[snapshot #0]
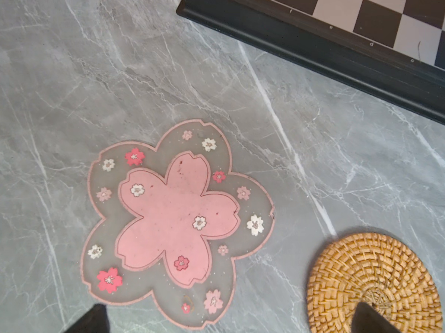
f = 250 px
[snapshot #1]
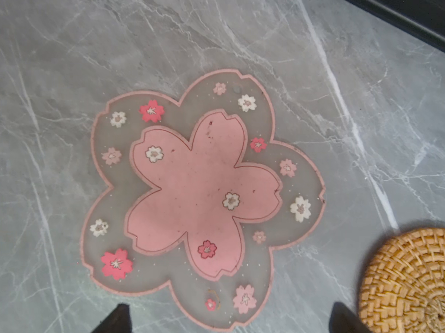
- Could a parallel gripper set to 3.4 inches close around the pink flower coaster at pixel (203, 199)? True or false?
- false
